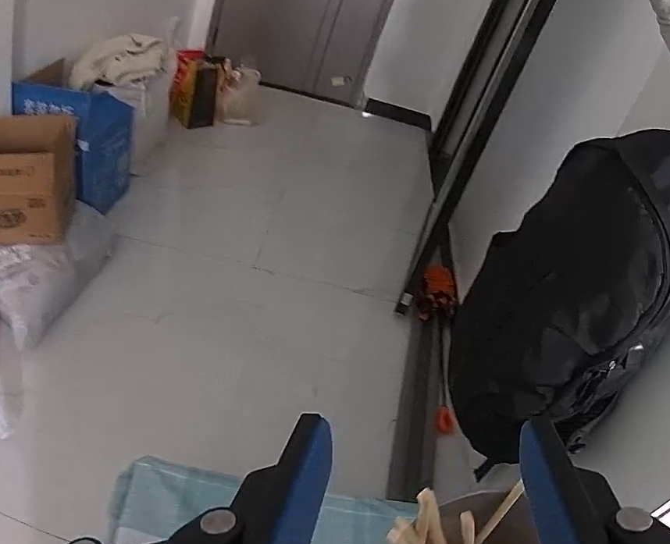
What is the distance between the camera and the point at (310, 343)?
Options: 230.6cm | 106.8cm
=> 106.8cm
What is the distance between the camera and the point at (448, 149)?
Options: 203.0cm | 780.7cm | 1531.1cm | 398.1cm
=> 203.0cm
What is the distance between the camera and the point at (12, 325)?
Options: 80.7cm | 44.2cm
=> 80.7cm
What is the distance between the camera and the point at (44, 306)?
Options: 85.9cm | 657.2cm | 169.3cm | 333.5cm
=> 85.9cm
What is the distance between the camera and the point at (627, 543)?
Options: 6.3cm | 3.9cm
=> 6.3cm
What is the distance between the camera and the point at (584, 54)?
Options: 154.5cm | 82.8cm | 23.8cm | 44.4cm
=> 82.8cm
